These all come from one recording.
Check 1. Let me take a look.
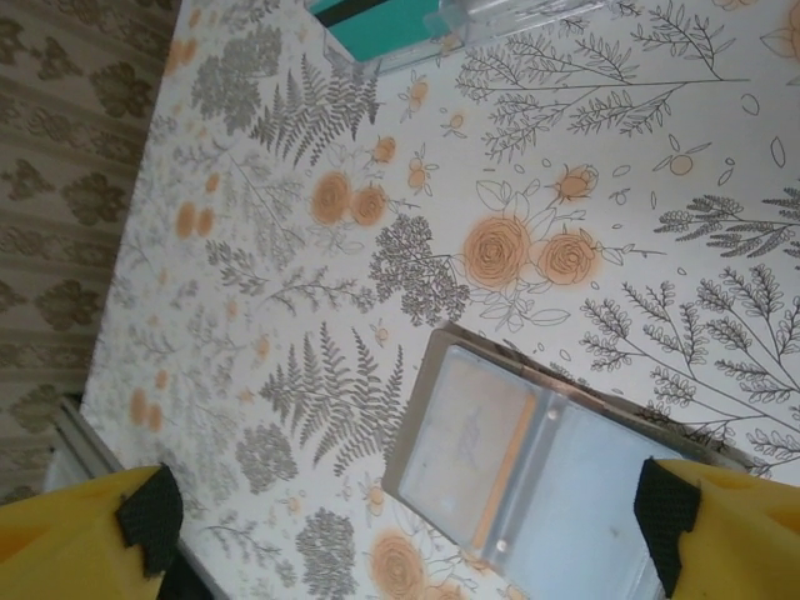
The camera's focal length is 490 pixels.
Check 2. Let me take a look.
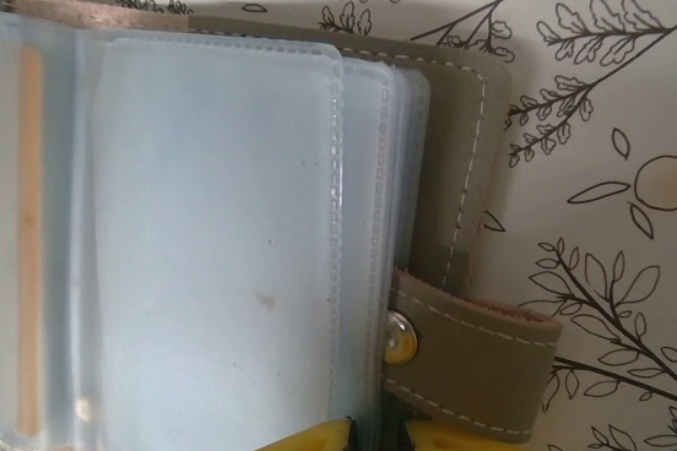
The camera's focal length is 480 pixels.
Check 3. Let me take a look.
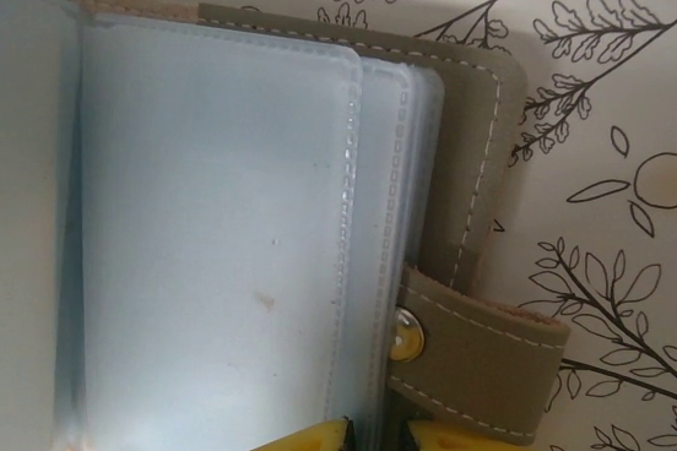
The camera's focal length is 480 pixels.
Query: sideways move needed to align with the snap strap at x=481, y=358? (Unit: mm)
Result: Approximately 16mm to the right.
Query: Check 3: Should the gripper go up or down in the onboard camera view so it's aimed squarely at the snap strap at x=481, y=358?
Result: Go up.
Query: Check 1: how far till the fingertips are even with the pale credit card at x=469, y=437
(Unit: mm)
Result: Approx. 132mm.
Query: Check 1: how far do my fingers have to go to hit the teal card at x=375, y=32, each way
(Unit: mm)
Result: About 18mm to the left, 97mm up and 298mm forward.
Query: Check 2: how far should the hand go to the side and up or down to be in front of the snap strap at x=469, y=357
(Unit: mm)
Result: About 14mm to the right and 24mm up.
